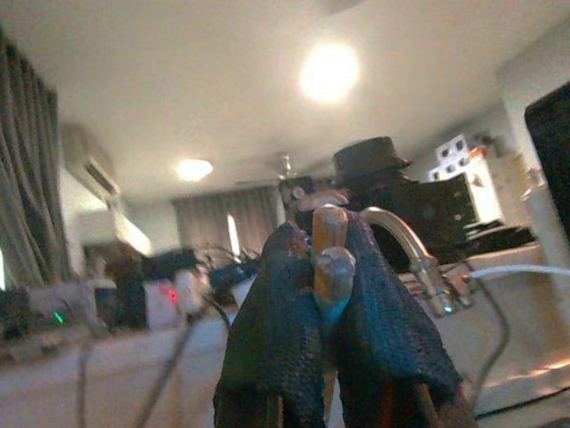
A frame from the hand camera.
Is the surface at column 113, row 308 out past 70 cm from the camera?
No.

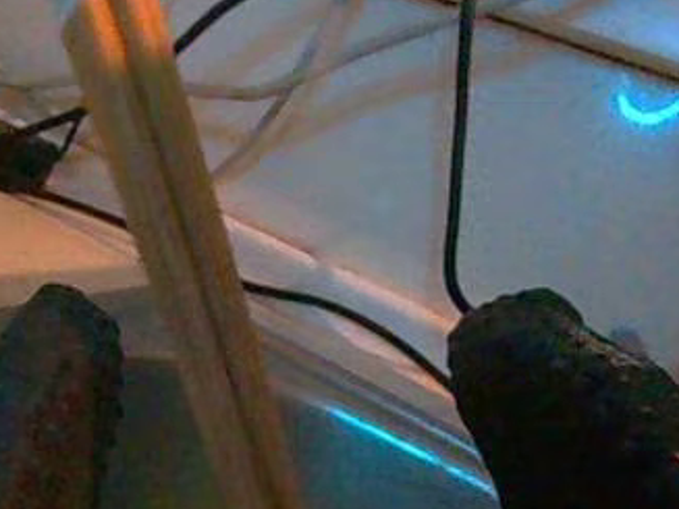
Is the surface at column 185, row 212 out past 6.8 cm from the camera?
Yes.

